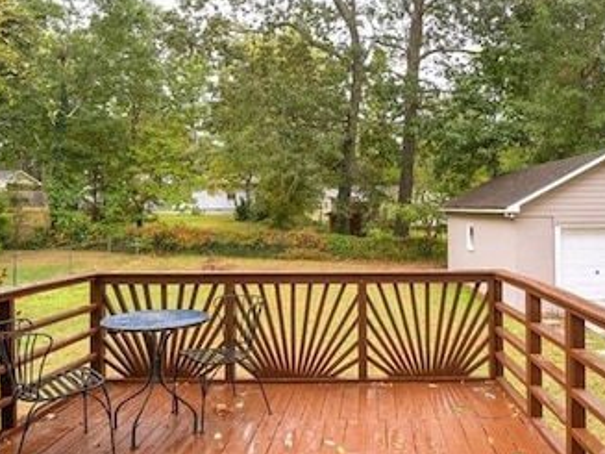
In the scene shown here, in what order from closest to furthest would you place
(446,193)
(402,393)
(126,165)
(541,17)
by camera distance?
1. (402,393)
2. (541,17)
3. (446,193)
4. (126,165)

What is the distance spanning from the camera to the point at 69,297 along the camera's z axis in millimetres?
12256

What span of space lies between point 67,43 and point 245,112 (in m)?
8.59

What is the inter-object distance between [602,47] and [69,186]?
1770 cm

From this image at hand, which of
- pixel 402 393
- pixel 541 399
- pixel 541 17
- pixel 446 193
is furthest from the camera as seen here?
pixel 446 193

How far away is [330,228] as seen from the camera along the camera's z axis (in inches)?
787

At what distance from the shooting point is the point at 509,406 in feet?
13.4

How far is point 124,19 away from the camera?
2234cm

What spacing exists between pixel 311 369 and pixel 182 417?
1.17m

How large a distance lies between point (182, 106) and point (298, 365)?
19.0 meters

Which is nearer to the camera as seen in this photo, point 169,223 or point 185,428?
point 185,428

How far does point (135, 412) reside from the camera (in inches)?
171

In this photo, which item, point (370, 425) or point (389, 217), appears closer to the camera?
point (370, 425)

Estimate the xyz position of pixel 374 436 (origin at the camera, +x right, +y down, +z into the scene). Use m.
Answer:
(0.46, 1.27, 3.68)

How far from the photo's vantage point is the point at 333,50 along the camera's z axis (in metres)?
18.0

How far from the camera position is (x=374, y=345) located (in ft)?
16.2

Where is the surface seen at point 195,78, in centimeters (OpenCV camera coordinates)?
(-382, -542, 2199)

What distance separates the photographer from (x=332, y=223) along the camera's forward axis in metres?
20.0

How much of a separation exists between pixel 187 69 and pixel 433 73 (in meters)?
8.97

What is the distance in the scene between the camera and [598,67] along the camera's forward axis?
46.6 feet

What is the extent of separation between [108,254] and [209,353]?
1594 cm

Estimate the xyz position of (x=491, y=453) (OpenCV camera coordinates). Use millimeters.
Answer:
(1076, 1272, 3337)

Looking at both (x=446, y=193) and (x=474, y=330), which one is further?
(x=446, y=193)
